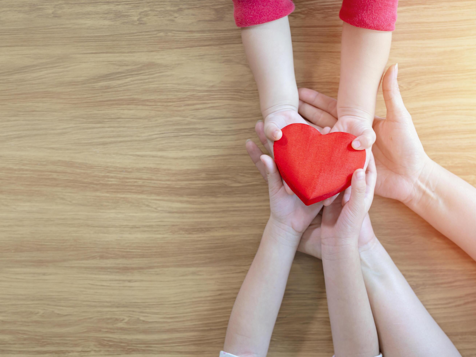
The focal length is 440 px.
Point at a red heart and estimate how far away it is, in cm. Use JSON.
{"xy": [316, 162], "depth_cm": 46.7}
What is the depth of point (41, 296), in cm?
57.7
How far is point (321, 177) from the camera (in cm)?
46.2
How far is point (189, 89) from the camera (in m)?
0.58
